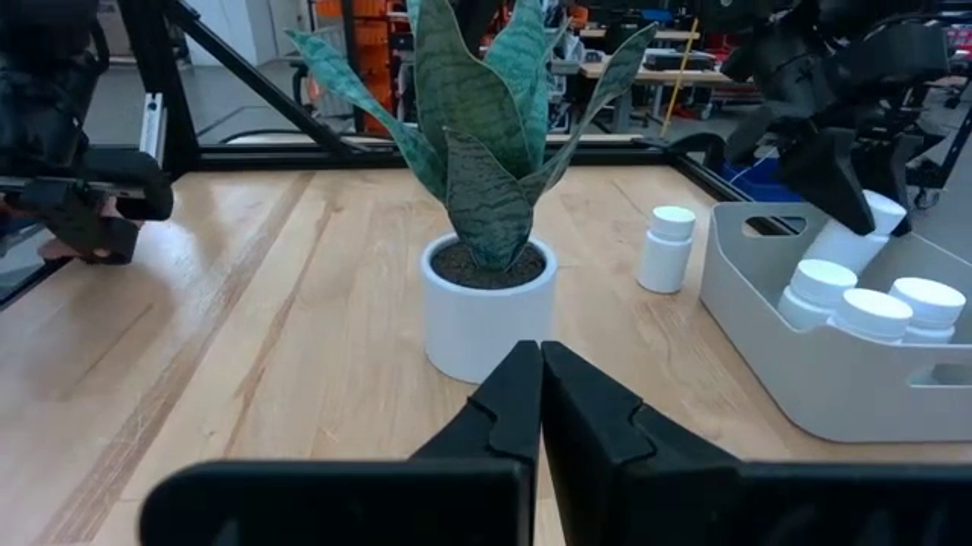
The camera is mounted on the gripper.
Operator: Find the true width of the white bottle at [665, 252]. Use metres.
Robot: My estimate is 0.038m.
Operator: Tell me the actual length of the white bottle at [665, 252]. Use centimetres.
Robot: Looks like 7.6cm.
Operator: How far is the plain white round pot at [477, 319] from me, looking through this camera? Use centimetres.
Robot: Looks like 31.0cm.
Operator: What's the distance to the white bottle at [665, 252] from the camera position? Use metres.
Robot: 0.422m or so.
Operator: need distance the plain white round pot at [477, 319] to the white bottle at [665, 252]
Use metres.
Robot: They're about 0.200m apart.
